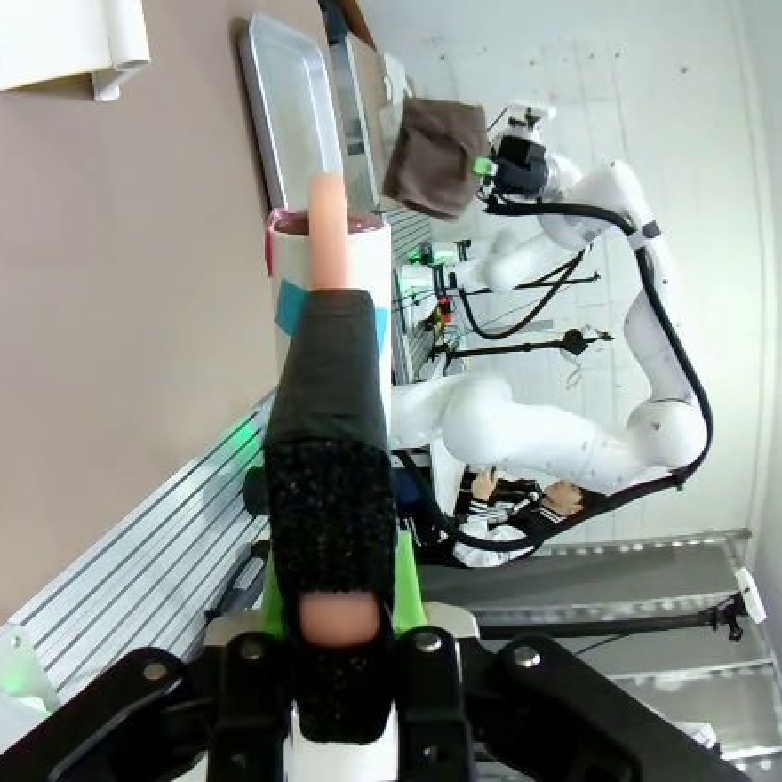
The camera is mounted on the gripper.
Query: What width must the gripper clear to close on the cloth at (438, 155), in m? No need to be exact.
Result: Approximately 0.11 metres.
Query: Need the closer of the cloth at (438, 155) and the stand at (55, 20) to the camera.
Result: The stand.
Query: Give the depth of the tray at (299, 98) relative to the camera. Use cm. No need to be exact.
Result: Approximately 92 centimetres.
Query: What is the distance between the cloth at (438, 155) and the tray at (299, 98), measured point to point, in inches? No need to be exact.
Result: Approximately 10 inches.
